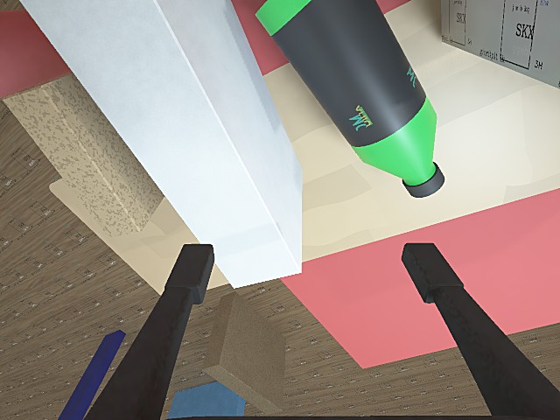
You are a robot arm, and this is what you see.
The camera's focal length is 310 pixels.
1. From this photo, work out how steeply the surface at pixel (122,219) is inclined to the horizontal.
0 degrees
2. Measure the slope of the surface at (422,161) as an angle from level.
31 degrees
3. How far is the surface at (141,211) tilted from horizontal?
90 degrees
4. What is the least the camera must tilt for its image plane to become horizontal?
36 degrees
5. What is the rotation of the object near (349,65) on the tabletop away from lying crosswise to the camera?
51 degrees
